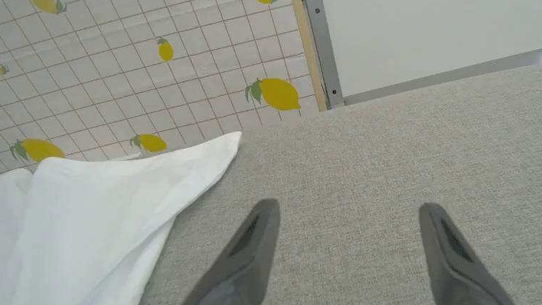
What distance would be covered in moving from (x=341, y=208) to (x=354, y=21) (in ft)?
2.72

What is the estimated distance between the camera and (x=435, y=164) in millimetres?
225

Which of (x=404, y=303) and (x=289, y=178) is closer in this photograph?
(x=404, y=303)

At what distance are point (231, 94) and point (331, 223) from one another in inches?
27.59

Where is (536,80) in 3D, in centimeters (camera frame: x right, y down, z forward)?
(24.8, -7.0, 29.9)

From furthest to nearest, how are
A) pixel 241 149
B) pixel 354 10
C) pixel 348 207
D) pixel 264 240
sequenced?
pixel 354 10 → pixel 241 149 → pixel 348 207 → pixel 264 240

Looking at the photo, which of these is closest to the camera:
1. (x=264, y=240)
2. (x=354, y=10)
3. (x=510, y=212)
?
(x=264, y=240)

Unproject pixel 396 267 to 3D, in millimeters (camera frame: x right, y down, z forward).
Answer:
(61, 57, 164)

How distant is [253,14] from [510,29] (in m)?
0.72

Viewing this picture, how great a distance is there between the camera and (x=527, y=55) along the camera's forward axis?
0.96m

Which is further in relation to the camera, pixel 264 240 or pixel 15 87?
pixel 15 87

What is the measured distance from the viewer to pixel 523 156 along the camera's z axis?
20.6cm

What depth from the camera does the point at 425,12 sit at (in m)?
0.91

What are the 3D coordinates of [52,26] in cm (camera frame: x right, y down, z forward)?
(-43.5, -25.1, 81.1)

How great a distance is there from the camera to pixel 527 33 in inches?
36.17

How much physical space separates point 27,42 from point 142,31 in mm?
236

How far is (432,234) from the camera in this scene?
0.281 feet

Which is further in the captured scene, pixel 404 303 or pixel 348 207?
pixel 348 207

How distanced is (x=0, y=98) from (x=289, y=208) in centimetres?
91.8

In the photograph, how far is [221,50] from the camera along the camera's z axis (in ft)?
2.69

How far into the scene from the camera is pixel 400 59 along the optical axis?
0.97 m

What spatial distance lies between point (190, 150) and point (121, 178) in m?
0.06

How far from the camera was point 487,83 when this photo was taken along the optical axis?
32.5 cm
